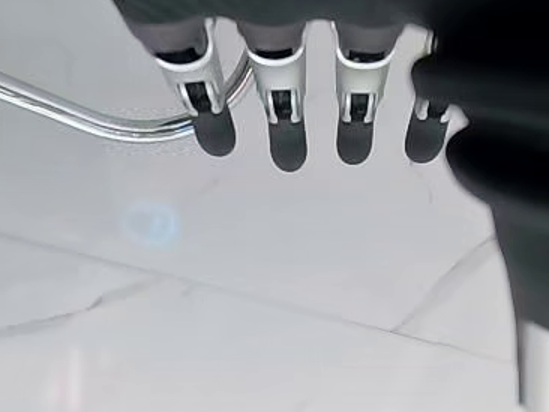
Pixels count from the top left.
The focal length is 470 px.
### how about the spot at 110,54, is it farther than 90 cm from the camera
nope

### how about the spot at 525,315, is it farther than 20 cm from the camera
nope

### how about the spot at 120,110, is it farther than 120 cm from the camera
nope

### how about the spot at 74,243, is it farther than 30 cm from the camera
yep

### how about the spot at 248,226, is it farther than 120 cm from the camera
nope

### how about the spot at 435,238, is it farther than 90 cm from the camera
nope

